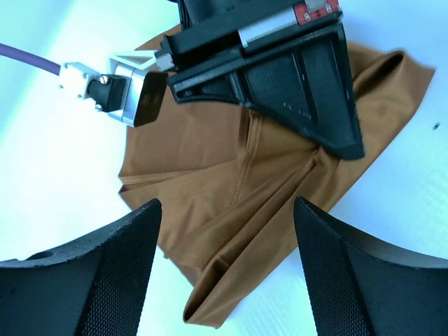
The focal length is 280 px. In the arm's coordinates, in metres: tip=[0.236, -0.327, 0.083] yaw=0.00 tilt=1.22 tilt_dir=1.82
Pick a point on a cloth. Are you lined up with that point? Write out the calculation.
Cloth: pixel (227, 171)
Spot straight below the gripper: (270, 212)
Error right in the image ~ -0.043 m
Error up in the image ~ 0.038 m
Image right, in the arm's axes = (cos(yaw), sin(yaw)) = (cos(0.00), sin(0.00)) = (1.000, 0.000)
Image up, in the arm's axes = (-sin(yaw), cos(yaw)) = (0.000, 1.000)
Move = error right * image right + error up * image up = -0.043 * (1.000, 0.000) + 0.038 * (0.000, 1.000) = (-0.043, 0.038) m
Target = tip + move = (0.236, -0.327) + (-0.043, 0.038) = (0.193, -0.289) m
Length of the move = sqrt((-0.043)**2 + 0.038**2) = 0.057 m
Lined up (within 0.02 m)? 0.057 >= 0.02, so no
